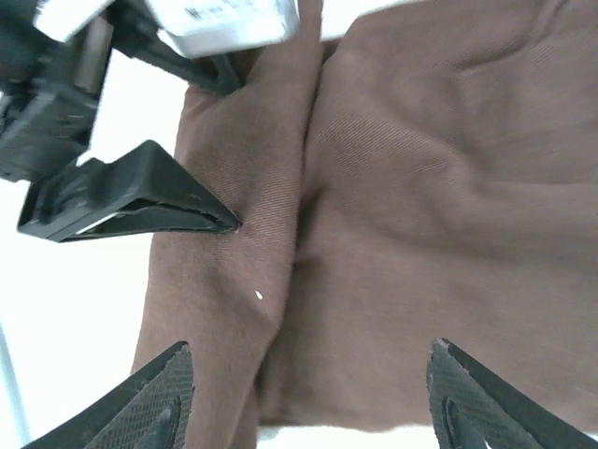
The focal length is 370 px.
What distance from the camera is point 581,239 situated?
0.169 meters

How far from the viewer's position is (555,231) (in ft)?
0.570

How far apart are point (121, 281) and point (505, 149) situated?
269mm

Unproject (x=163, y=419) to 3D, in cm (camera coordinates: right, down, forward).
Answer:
(-3.0, 4.2, 7.8)

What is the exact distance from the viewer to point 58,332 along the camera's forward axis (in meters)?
0.288

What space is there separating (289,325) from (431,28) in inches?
7.40

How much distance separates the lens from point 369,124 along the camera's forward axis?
203mm

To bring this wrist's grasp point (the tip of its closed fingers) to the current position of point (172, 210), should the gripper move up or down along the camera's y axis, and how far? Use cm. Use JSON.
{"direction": "up", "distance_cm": 4.1}

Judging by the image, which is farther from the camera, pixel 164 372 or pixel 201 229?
pixel 201 229

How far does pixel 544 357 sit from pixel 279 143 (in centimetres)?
16.6

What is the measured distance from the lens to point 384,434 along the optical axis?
0.678 feet

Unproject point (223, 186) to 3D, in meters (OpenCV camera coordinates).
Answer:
(-0.042, -0.021, 0.194)

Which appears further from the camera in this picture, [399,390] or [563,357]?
[399,390]

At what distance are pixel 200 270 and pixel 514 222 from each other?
0.516 ft

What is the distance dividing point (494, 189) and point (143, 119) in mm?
249

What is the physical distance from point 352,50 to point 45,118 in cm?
16.9

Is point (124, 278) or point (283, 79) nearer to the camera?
point (283, 79)

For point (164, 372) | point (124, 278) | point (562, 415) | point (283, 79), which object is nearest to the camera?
point (164, 372)

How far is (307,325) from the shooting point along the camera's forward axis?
0.208m

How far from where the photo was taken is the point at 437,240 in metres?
0.192

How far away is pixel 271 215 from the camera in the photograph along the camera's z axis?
18.9 cm

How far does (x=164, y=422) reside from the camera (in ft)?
0.263

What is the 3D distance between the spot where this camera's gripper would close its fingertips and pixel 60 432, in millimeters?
56

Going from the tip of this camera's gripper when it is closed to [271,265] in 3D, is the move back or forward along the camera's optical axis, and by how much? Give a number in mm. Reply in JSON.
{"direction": "forward", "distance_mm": 92}

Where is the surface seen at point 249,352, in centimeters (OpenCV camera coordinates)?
(-2.6, 6.2, 17.9)

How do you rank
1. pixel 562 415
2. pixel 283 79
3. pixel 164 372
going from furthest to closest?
pixel 283 79 → pixel 562 415 → pixel 164 372

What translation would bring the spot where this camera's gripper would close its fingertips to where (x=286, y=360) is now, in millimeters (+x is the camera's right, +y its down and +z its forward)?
(-11, 43, 116)
